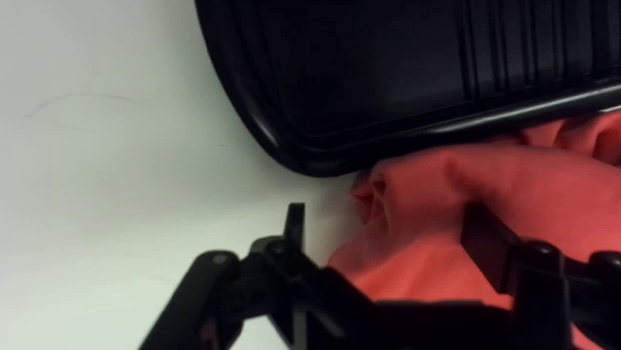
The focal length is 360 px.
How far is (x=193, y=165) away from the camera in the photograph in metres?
0.20

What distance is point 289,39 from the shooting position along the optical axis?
18.5 centimetres

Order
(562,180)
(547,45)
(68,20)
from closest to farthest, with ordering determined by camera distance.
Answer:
(562,180), (68,20), (547,45)

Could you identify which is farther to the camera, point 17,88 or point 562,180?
point 17,88

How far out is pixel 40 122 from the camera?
182 mm

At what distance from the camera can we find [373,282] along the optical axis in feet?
0.53

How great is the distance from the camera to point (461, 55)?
19.6 centimetres

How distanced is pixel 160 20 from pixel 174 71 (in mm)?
24

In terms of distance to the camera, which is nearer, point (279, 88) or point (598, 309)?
point (598, 309)

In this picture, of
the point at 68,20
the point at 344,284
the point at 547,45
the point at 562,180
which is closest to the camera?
the point at 344,284

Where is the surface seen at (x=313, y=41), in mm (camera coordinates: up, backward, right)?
(69, -187, 1)

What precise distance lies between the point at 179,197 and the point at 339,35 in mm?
121

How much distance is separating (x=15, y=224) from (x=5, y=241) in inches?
0.44

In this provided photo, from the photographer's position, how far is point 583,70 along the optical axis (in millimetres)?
202

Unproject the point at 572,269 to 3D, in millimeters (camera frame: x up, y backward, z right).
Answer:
(-30, -115, 84)

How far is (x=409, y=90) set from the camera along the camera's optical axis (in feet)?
0.65

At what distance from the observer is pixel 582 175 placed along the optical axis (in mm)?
150

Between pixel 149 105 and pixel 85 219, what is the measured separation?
7.1cm

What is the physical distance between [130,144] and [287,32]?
99 millimetres

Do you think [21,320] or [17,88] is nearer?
[17,88]

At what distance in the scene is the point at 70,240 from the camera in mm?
197

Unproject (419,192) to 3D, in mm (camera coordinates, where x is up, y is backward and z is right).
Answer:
(-8, -158, 48)

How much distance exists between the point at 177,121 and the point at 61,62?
0.06m
